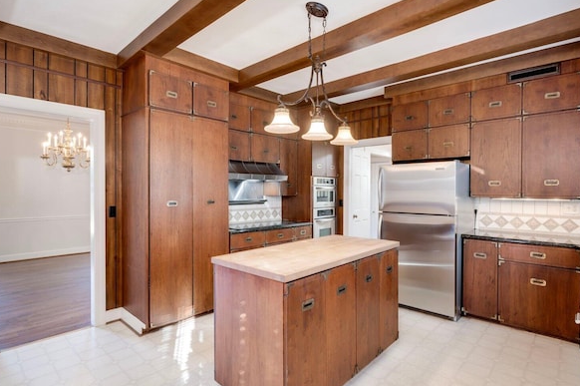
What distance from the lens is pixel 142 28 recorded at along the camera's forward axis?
2805 millimetres

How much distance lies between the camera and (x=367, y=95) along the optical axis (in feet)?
15.2

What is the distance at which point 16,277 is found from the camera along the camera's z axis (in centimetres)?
500

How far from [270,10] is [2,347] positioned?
3.68 m

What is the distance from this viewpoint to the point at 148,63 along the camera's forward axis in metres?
3.08

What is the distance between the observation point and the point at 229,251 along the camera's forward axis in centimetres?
388

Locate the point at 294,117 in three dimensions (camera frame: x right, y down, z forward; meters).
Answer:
(0.07, -1.20, 5.08)

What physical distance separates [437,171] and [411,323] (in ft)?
5.51

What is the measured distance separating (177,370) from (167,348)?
15.6 inches

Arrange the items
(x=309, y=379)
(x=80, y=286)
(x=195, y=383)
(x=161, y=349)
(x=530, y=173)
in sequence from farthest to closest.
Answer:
(x=80, y=286)
(x=530, y=173)
(x=161, y=349)
(x=195, y=383)
(x=309, y=379)

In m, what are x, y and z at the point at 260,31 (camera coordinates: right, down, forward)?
(-0.26, -1.42, 2.82)

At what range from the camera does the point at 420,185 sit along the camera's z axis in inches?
147

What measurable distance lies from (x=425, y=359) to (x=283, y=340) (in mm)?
1573

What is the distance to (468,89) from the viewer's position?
3.74 metres

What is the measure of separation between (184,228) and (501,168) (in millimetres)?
3523

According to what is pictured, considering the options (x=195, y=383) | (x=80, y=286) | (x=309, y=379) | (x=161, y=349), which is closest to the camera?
(x=309, y=379)

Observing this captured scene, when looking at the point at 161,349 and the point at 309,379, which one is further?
the point at 161,349

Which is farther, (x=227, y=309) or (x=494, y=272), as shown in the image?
(x=494, y=272)

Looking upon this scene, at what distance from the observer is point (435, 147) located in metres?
4.02

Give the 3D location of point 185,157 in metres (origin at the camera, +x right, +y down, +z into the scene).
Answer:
(-1.11, -0.38, 3.40)

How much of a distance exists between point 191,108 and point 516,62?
3.44 metres

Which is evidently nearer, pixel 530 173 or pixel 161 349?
pixel 161 349

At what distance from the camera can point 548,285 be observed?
3.10 m
